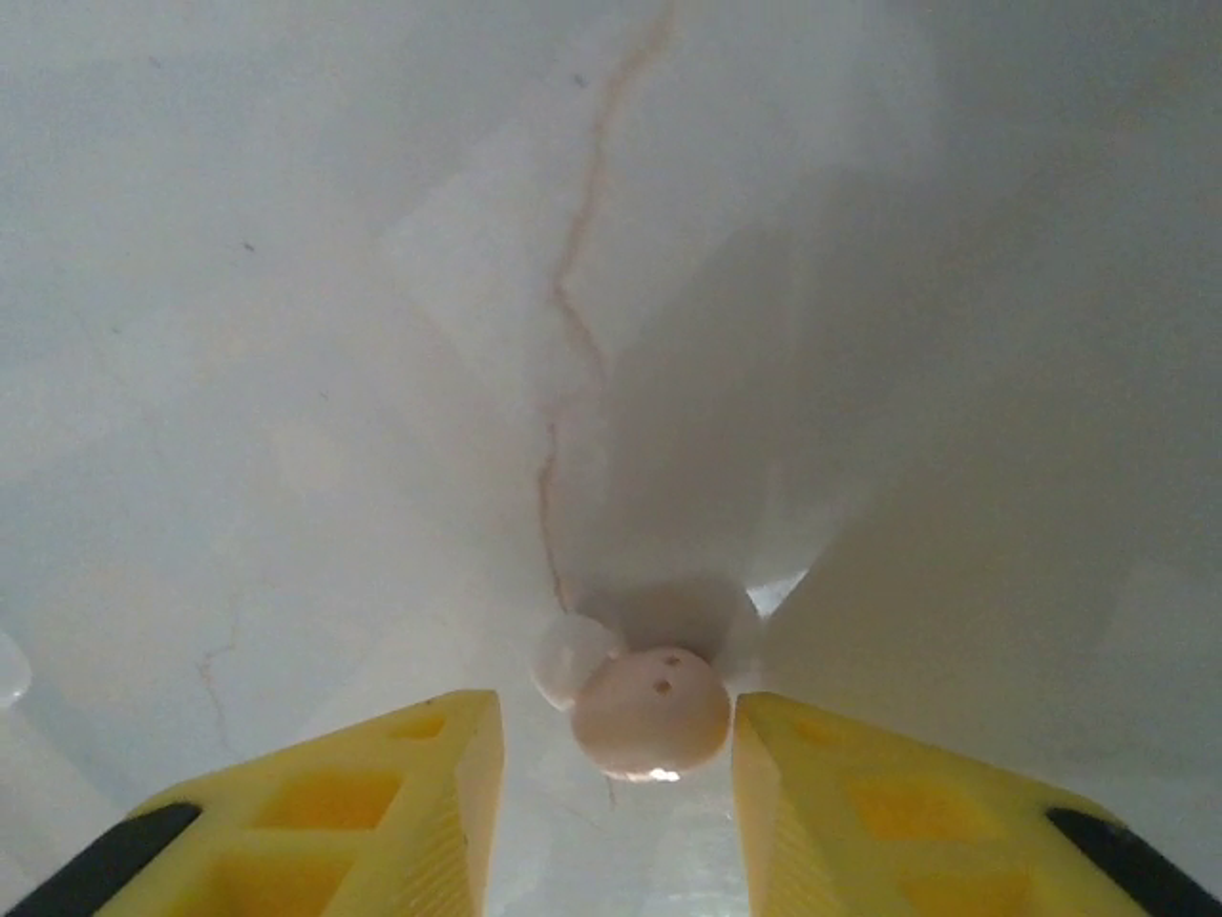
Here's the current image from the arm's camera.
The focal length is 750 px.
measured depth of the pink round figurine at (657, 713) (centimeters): 8.9
